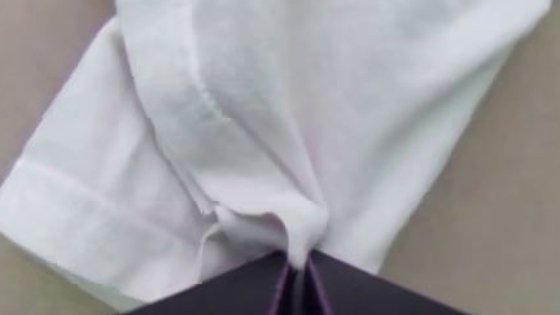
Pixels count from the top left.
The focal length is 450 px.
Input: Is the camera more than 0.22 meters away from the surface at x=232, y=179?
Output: No
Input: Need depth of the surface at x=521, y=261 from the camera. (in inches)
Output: 8.2 inches
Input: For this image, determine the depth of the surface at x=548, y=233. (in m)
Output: 0.210 meters
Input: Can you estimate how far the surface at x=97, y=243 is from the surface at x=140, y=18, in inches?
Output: 2.7 inches
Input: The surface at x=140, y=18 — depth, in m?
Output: 0.124 meters
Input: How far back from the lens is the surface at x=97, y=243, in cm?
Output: 12.7 centimeters
